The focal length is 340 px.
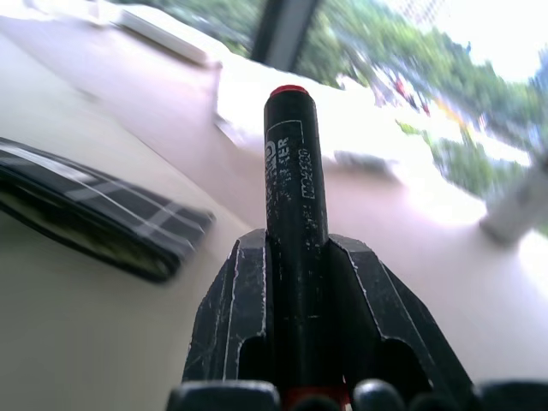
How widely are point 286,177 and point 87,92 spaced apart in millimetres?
408

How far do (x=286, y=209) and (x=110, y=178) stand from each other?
20.7 centimetres

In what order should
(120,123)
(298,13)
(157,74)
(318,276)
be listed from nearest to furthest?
(318,276) → (120,123) → (157,74) → (298,13)

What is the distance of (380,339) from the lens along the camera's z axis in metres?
0.058

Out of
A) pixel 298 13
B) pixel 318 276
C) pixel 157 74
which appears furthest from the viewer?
pixel 298 13

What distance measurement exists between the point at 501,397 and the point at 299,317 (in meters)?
0.037

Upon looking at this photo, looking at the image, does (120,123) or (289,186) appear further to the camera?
(120,123)

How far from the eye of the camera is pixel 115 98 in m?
0.425

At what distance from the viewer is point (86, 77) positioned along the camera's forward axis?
0.440 m

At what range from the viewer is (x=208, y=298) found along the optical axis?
0.066 meters

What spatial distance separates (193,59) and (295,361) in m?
0.642

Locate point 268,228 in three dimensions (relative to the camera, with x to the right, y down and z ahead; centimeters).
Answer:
(0.0, 0.6, 9.5)

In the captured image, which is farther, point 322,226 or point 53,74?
point 53,74

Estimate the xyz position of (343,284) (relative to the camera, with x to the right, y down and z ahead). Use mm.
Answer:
(16, 17, 74)

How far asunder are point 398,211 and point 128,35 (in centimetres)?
58.1

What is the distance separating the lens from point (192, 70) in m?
0.614

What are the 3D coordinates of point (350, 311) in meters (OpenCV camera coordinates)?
(0.016, 0.021, 0.068)

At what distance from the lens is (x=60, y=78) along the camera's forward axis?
41.1 cm

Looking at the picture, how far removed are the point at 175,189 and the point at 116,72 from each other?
0.271 meters

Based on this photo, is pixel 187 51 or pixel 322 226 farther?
pixel 187 51

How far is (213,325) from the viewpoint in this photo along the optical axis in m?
0.060

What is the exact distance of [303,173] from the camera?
9.7 cm

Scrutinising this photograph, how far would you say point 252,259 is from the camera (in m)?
0.076
